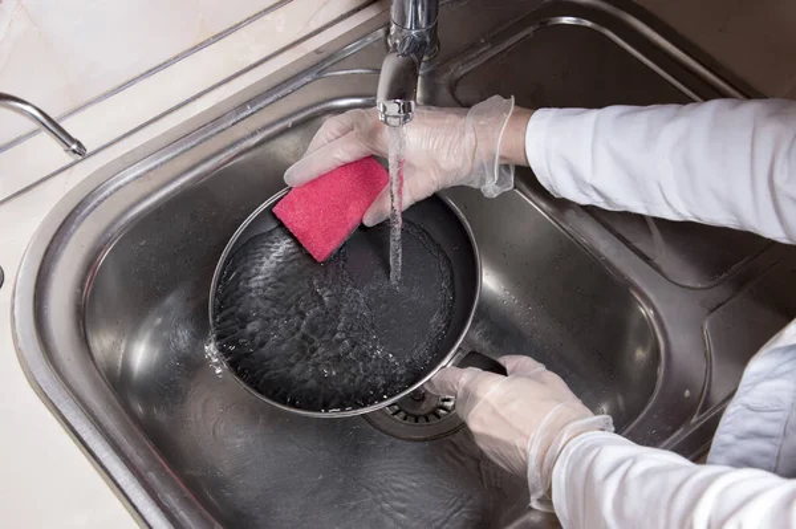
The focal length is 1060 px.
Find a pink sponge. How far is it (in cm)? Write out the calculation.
Position in the image: (332, 206)
Endpoints: (295, 235), (381, 166)
Span in the image = sqrt((381 - 295)^2 + (235 - 166)^2) = 110 px
Physical span: about 9.6 cm
Depth = focal length * physical span / span in the image = 1060 * 9.6 / 110 = 92.5 cm
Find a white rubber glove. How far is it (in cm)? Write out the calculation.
Position in the image: (426, 151)
Endpoints: (285, 173), (498, 146)
Span in the image = sqrt((498 - 285)^2 + (173 - 146)^2) = 215 px
Physical span: about 18.9 cm
Depth = focal length * physical span / span in the image = 1060 * 18.9 / 215 = 93.2 cm
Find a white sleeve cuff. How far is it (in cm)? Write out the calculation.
Position in the image: (540, 146)
Endpoints: (537, 110), (549, 191)
Span in the image = sqrt((549 - 537)^2 + (191 - 110)^2) = 82 px
Physical span: about 6.9 cm
Depth = focal length * physical span / span in the image = 1060 * 6.9 / 82 = 89.2 cm
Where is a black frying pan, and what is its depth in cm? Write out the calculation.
Position in the image: (345, 310)
Endpoints: (212, 332), (478, 289)
Span in the image = sqrt((478 - 212)^2 + (332 - 289)^2) = 269 px
Physical span: about 23.1 cm
Depth = focal length * physical span / span in the image = 1060 * 23.1 / 269 = 91.0 cm
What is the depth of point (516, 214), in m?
1.009
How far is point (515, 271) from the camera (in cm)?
104.2
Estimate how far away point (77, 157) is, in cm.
94.7
